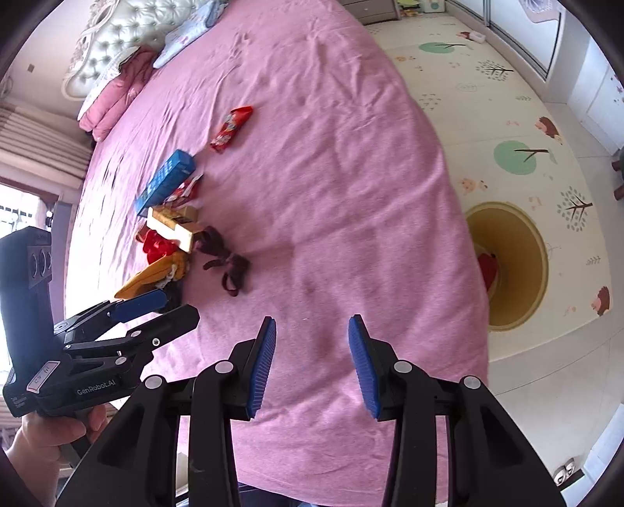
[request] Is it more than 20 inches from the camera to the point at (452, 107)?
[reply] yes
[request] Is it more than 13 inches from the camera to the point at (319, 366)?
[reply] no
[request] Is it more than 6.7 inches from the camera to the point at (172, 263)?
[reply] yes
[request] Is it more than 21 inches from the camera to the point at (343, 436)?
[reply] no
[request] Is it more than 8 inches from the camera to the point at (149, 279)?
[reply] yes
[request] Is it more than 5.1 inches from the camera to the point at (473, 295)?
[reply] yes
